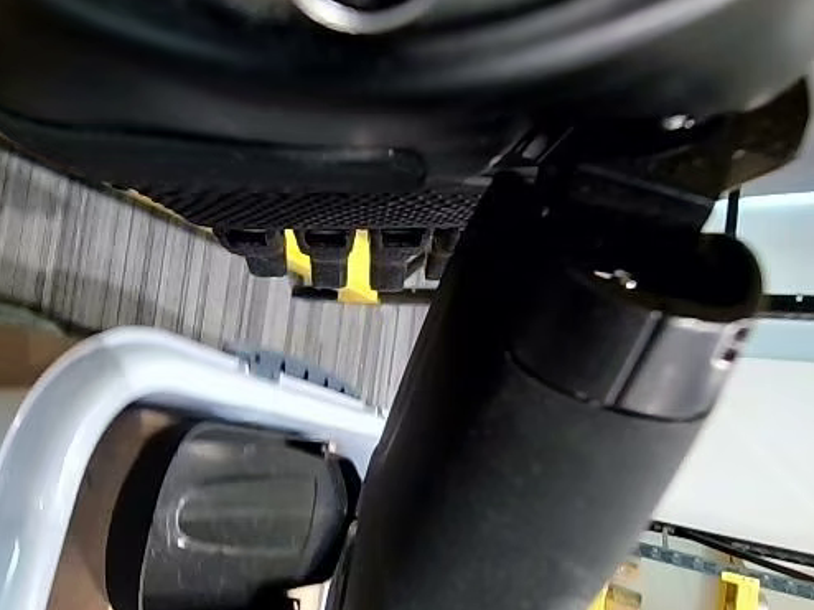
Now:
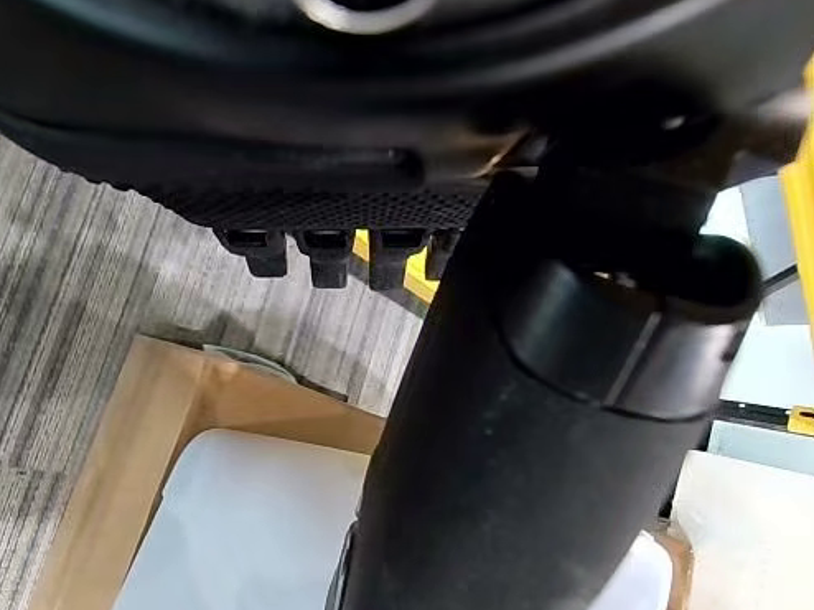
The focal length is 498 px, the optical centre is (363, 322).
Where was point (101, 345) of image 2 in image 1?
out of view
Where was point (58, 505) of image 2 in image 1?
out of view
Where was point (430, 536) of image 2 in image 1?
on the gripper
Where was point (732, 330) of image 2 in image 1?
on the gripper
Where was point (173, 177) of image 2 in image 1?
on the gripper
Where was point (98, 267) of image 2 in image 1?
out of view
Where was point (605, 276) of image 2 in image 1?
on the gripper
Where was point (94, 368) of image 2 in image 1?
out of view
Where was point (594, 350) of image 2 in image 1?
on the gripper
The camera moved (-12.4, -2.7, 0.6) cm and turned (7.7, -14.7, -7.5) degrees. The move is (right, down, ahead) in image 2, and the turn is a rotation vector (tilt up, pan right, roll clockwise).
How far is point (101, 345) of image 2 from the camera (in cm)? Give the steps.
Match in image 1: out of view, so can't triangulate
Estimated depth ≈ 53.6 cm
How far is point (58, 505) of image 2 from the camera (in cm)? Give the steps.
Match in image 1: out of view, so can't triangulate
Estimated depth ≈ 52.8 cm
